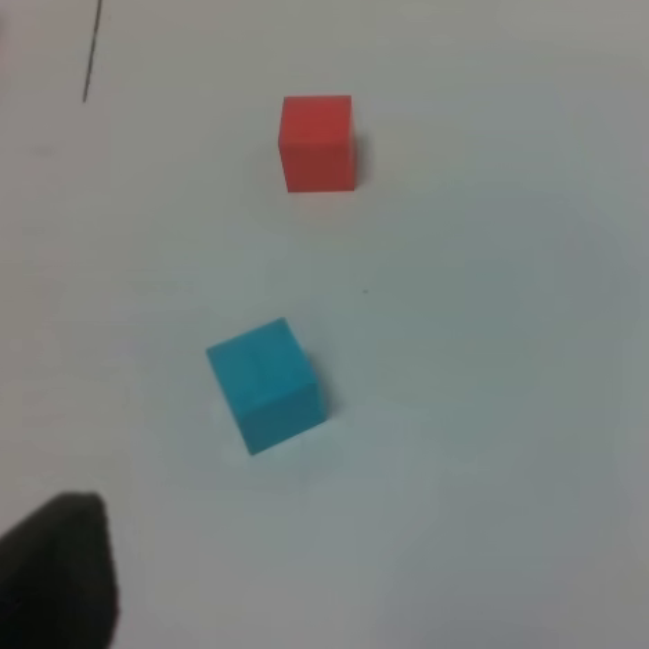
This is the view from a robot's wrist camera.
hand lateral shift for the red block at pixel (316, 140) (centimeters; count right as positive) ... -2.6
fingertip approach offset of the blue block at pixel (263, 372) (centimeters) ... 24.4
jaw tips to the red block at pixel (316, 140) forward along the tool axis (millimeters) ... 376
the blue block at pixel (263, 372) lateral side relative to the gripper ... left
